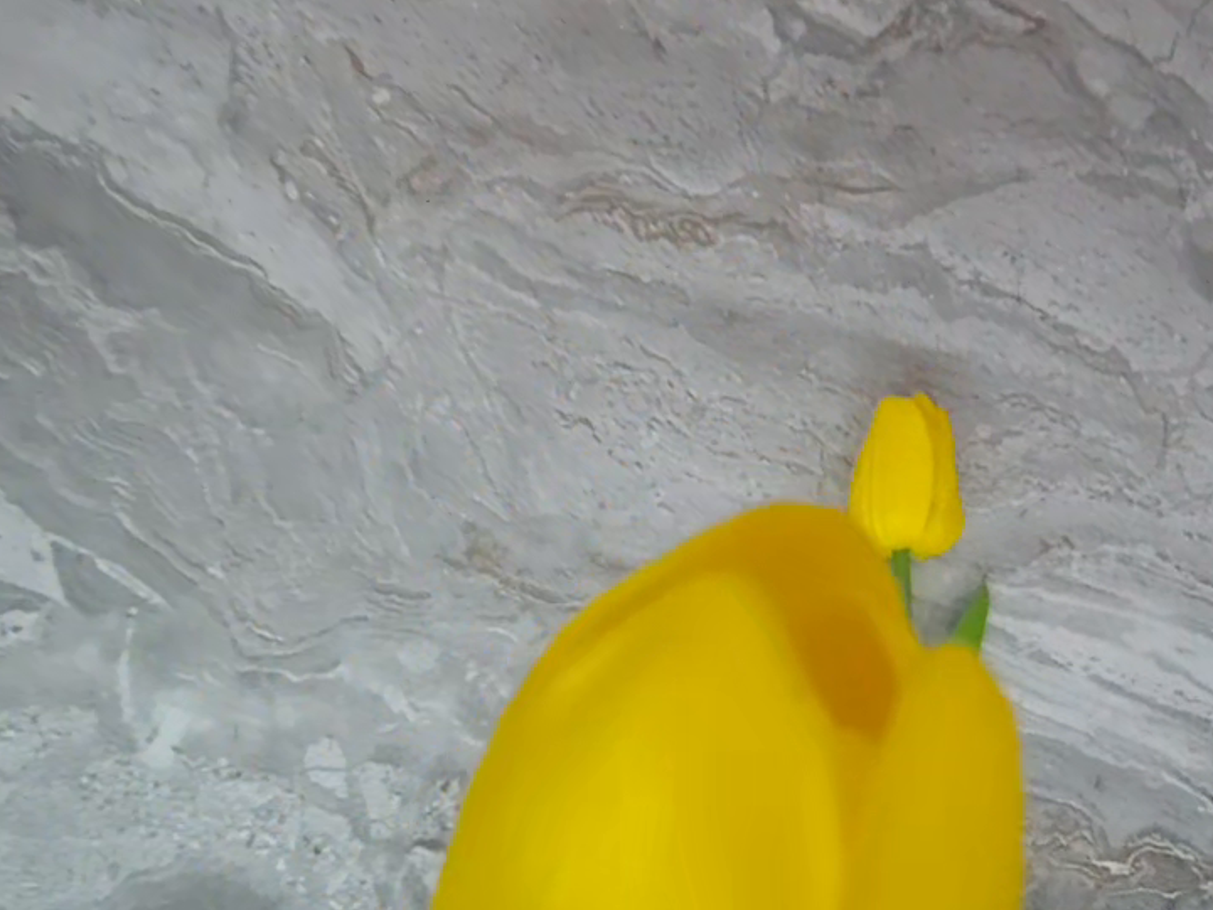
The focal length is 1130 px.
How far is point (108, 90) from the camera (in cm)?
36.4
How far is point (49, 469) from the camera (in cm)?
33.9
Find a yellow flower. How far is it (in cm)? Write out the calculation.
Location: (903, 469)
Endpoints: (906, 398), (906, 548)
Size in pixels = 548 − 398 = 150 px
Real size ≈ 4.2 cm
Depth = focal length × real size ÷ size in pixels = 1130 × 4.2 ÷ 150 = 31.6 cm
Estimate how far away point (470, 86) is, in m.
0.37
